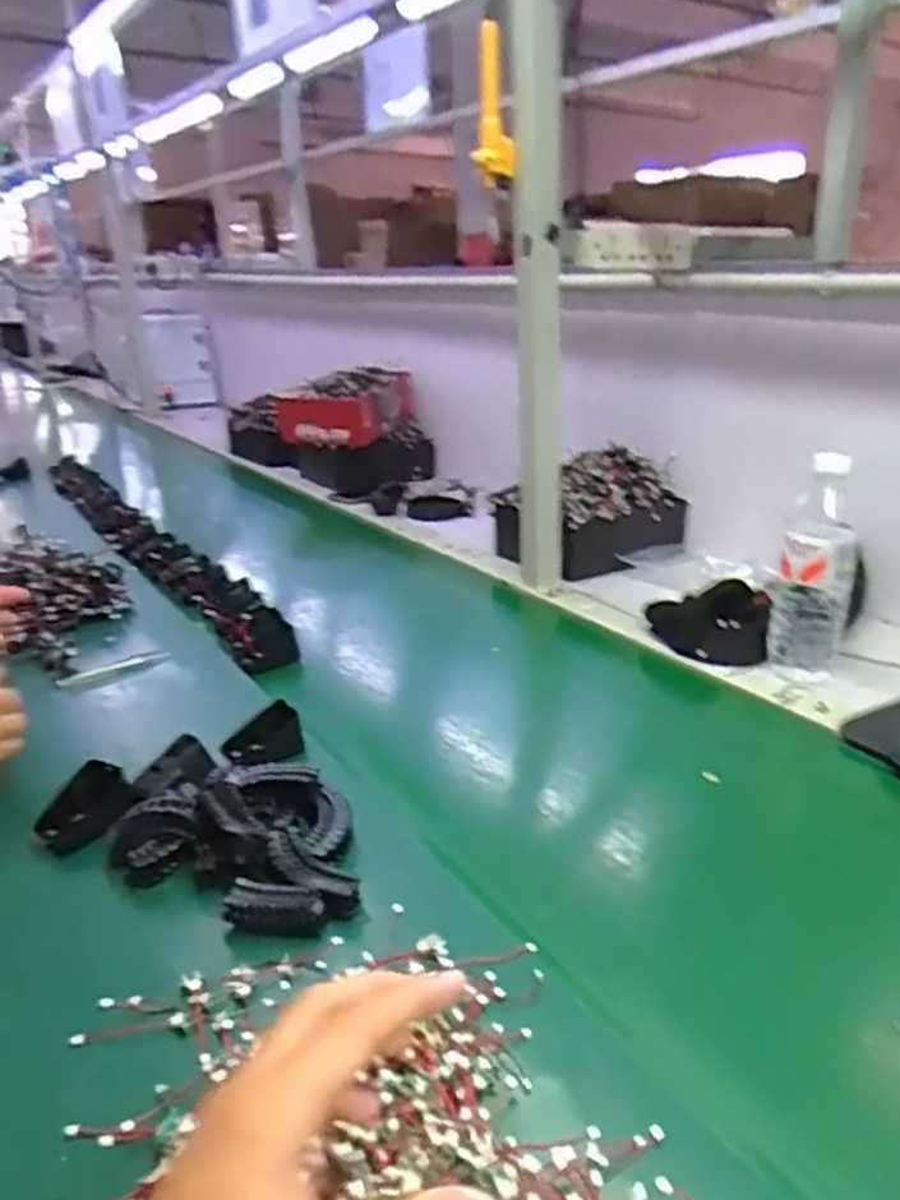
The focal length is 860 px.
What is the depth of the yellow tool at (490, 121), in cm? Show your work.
Opposite edges: (486, 18), (494, 188)
Real size across the view ≈ 19.6 cm
Size in the image = sqrt((494 - 486)^2 + (188 - 18)^2) = 170 px
Distance = focal length * real size / size in the image = 860 * 19.6 / 170 = 99.2 cm
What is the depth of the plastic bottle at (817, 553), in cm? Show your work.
Opposite edges: (836, 451), (794, 681)
Real size across the view ≈ 23.8 cm
Size in the image = sqrt((836 - 794)^2 + (681 - 451)^2) = 234 px
Distance = focal length * real size / size in the image = 860 * 23.8 / 234 = 87.5 cm
